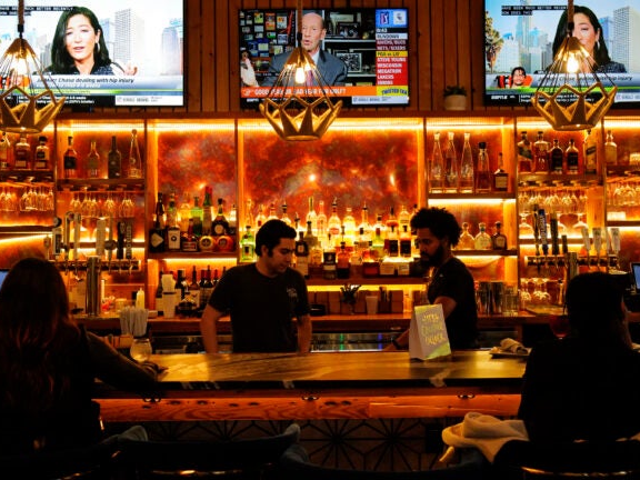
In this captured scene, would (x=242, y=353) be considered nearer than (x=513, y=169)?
Yes

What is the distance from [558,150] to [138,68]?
3.27 metres

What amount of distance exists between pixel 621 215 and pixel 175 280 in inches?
140

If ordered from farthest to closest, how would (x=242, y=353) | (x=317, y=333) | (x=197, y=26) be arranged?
(x=197, y=26), (x=317, y=333), (x=242, y=353)

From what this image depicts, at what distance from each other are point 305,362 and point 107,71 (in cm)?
360

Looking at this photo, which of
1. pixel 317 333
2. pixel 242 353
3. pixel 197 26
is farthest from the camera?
pixel 197 26

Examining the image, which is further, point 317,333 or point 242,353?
point 317,333

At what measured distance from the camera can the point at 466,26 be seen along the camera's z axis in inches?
235

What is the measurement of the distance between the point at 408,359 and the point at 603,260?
2.99 m

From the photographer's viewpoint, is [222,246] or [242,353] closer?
[242,353]

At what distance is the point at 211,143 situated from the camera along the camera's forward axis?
5835mm

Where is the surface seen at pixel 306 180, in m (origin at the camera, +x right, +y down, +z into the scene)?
(-0.11, -0.47, 5.86)

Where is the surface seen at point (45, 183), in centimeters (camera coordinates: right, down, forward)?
(-208, -42, 559)

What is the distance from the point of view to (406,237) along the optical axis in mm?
5604

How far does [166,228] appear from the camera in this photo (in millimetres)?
5511

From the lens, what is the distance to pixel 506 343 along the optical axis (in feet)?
10.2

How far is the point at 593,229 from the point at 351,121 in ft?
6.44

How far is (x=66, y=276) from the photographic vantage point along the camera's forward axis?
5.52 metres

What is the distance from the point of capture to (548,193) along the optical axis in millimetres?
5838

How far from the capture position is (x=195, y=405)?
2.70 meters

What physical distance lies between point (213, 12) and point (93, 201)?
1.78m

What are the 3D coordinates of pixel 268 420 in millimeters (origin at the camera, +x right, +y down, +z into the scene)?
(-190, 665, 2719)

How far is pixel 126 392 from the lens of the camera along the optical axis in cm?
263
